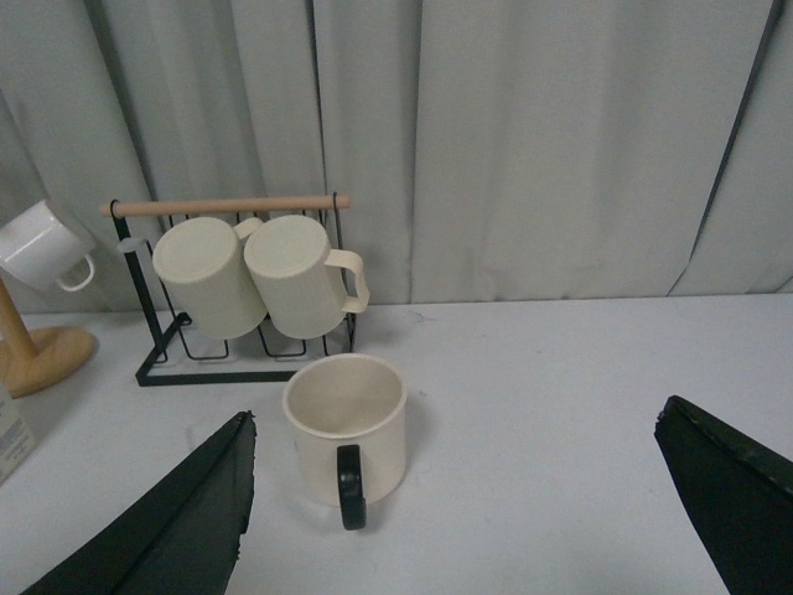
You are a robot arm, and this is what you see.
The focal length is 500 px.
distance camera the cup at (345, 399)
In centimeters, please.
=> 44 cm
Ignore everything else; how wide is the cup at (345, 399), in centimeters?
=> 8 cm
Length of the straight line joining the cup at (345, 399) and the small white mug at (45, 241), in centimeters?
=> 35 cm
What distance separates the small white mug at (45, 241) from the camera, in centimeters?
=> 49 cm
